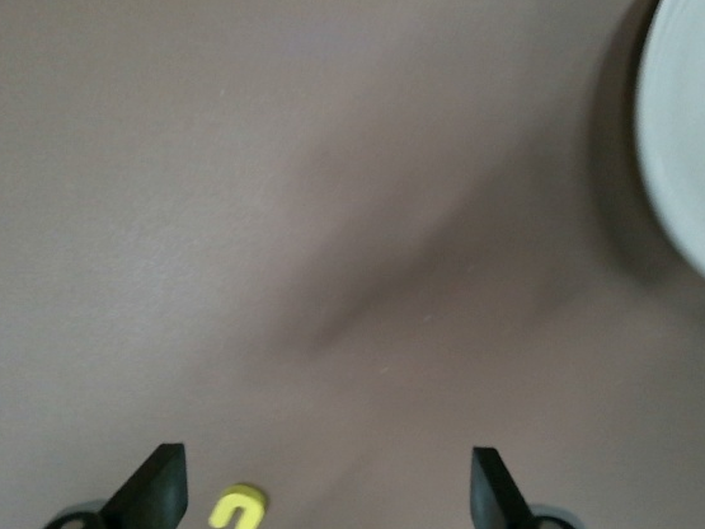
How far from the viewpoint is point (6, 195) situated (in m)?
0.23

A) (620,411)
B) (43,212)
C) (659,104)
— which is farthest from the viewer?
(620,411)

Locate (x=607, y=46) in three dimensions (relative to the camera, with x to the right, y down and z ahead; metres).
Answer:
(0.116, -0.099, 0.221)

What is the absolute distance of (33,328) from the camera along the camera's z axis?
24.2cm

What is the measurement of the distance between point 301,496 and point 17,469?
5.85 inches

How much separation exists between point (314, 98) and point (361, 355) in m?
0.12

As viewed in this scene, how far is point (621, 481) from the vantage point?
0.26m

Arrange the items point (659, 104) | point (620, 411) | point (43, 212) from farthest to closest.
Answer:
point (620, 411) > point (43, 212) > point (659, 104)

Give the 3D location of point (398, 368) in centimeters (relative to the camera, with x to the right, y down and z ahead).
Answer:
(2.3, 5.3, 24.7)

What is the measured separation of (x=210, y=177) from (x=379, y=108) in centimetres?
8.4

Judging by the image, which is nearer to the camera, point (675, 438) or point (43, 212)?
point (43, 212)

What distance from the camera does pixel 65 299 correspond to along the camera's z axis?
240 mm

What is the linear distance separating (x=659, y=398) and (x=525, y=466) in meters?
0.08

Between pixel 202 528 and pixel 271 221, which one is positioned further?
pixel 202 528

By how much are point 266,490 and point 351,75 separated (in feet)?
0.70

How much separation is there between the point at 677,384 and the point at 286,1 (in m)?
0.27

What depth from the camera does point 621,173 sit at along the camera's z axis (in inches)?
9.09

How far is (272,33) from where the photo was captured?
0.722 feet

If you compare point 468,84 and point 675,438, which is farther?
point 675,438

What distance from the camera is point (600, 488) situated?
0.857ft

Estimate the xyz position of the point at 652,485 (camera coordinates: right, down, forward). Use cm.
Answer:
(16.6, 12.2, 26.1)

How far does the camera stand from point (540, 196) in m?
0.23

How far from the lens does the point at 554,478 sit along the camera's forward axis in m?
0.26
